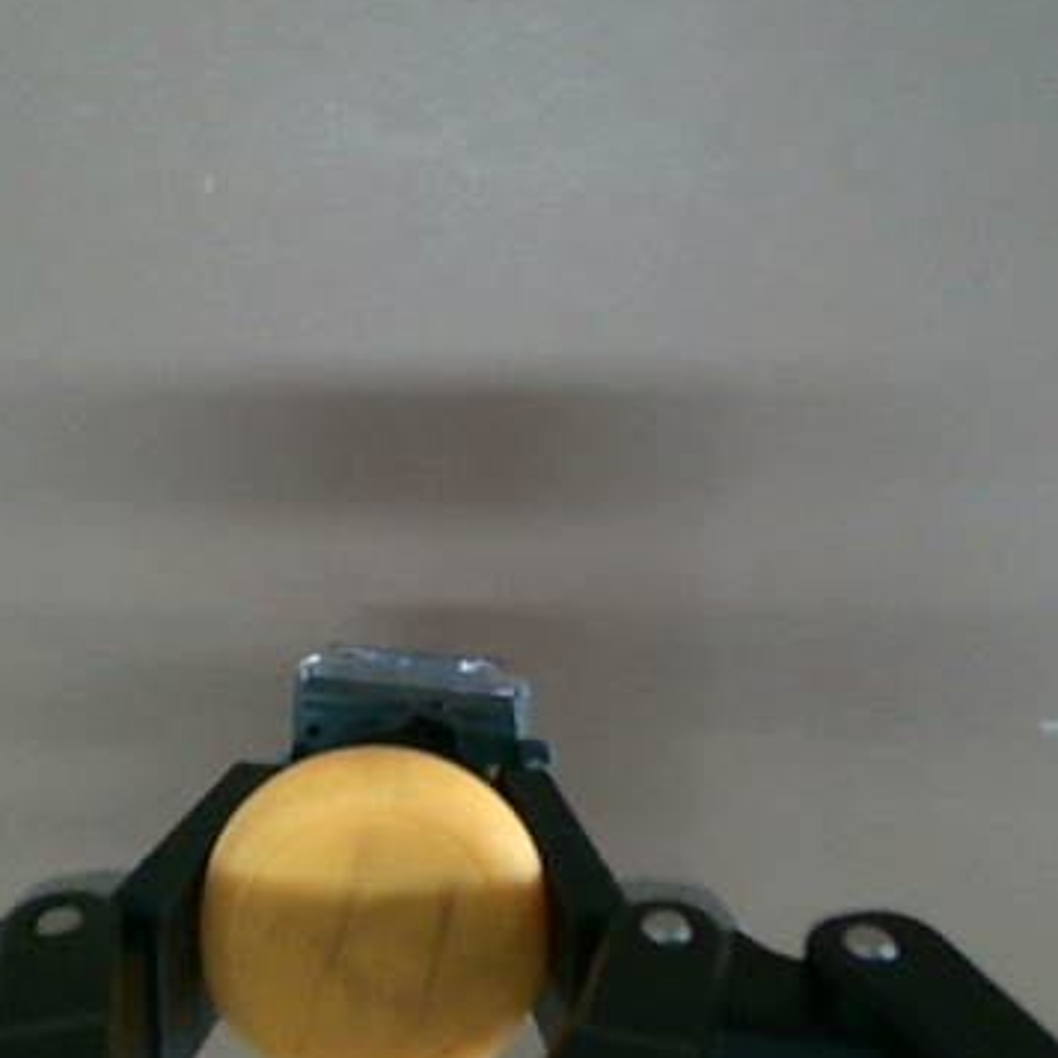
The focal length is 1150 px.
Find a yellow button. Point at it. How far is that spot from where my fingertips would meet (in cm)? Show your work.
Where the fingertips would meet: at (398, 830), depth ≈ 16.4 cm
Yellow button: at (378, 884), depth ≈ 12.3 cm
Ahead = object depth - fingertip depth = 12.3 - 16.4 = -4.1 cm
Right of the fingertips ≈ 0.1 cm
Down from the fingertips ≈ -0.9 cm
Distance = sqrt(ahead^2 + right^2 + down^2) = sqrt((-4.1)^2 + 0.1^2 + (-0.9)^2) = 4.2 cm
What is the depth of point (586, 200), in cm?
25.3
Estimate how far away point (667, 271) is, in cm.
25.5
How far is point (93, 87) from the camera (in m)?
0.250
